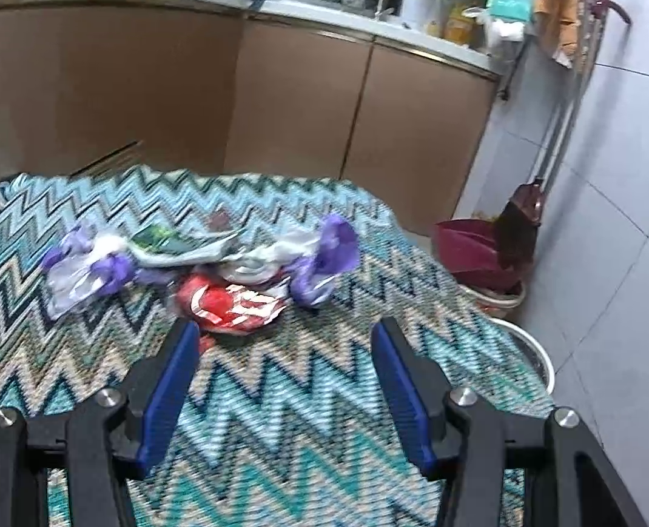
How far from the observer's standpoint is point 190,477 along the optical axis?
20.6cm

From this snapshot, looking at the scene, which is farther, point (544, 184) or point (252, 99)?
point (252, 99)

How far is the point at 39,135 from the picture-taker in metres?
0.43

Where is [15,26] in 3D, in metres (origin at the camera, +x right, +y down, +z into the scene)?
(-0.406, -0.308, 0.287)

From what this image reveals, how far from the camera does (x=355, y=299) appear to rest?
1.326 ft

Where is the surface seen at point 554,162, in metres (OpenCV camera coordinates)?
(0.563, -0.227, 0.755)

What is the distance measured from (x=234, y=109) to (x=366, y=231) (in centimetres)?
97.7

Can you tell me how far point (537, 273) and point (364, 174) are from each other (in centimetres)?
71.2

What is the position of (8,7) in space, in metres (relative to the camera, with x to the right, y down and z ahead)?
(-0.401, -0.322, 0.258)

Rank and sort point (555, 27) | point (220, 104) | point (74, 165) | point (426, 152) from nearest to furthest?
point (74, 165), point (555, 27), point (220, 104), point (426, 152)

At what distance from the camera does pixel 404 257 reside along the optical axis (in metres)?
0.49

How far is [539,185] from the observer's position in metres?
0.79

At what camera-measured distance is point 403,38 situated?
1.04 metres

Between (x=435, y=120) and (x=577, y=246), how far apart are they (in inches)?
26.40

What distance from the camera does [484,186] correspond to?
1139 mm

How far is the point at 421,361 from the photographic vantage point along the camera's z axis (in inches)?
3.87

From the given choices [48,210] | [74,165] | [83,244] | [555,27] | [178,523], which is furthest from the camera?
[555,27]

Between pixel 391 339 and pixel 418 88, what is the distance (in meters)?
1.23

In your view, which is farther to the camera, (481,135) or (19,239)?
(481,135)

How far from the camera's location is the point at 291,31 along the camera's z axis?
1.08 metres

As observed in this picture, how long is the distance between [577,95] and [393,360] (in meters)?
0.89

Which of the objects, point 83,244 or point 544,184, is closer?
point 83,244

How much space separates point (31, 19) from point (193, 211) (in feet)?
1.25
